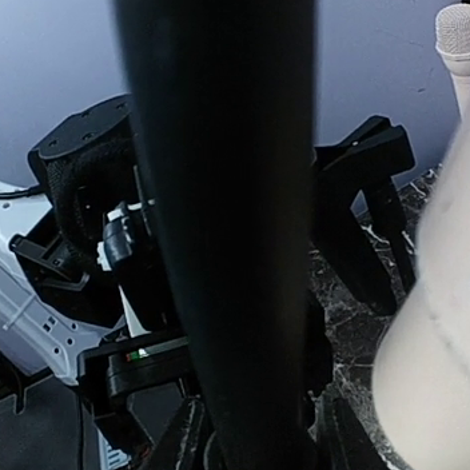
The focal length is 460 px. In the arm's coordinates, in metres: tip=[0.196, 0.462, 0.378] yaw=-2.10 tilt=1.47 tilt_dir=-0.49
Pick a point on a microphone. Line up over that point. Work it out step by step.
Microphone: pixel (465, 42)
Going straight down, the gripper lands: below the picture
Offset right in the picture ≈ 0.159 m
Offset up in the picture ≈ 0.297 m
Picture right, in the arm's axes = (cos(yaw), sin(yaw)) = (cos(-2.10), sin(-2.10)) = (-0.505, -0.863)
Picture up, in the arm's axes = (-sin(yaw), cos(yaw)) = (0.863, -0.505)
Move = offset right × picture right + offset up × picture up = 0.159 × (-0.505, -0.863) + 0.297 × (0.863, -0.505) = (0.176, -0.287) m
New position = tip + move = (0.196, 0.462) + (0.176, -0.287) = (0.372, 0.175) m
Length of the move = √(0.176² + (-0.287)²) = 0.337 m
Lined up before the move (within 0.02 m)? 0.337 ≥ 0.02, so no
